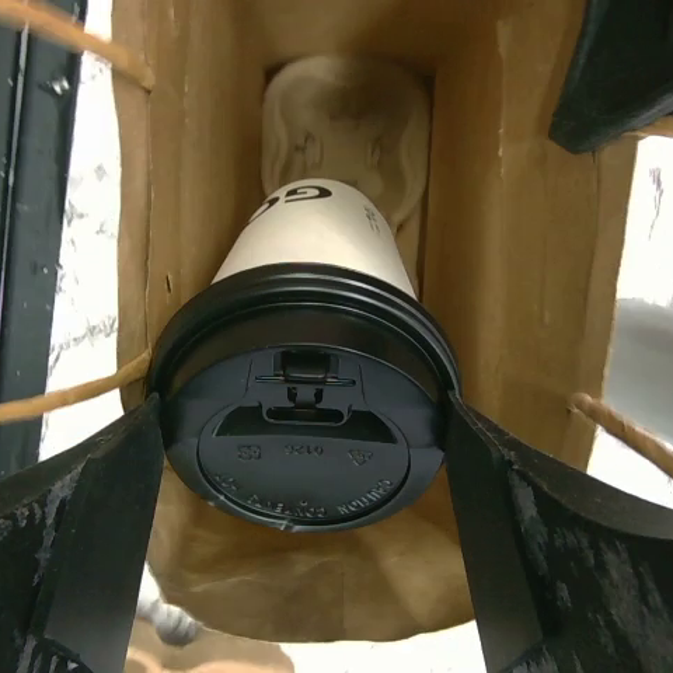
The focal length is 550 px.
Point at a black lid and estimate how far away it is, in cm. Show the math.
Location: (303, 377)
Edge pixels: (153, 362), (442, 427)
Apparent span = √((442 - 153)² + (427 - 362)²) = 296 px
True span ≈ 7.5 cm
Depth = focal length · true span / apparent span = 550 · 7.5 / 296 = 13.9 cm
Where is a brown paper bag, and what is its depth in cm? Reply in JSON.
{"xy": [522, 232], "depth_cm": 17.7}
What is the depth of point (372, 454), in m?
0.144
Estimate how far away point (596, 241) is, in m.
0.156
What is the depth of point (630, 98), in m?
0.124
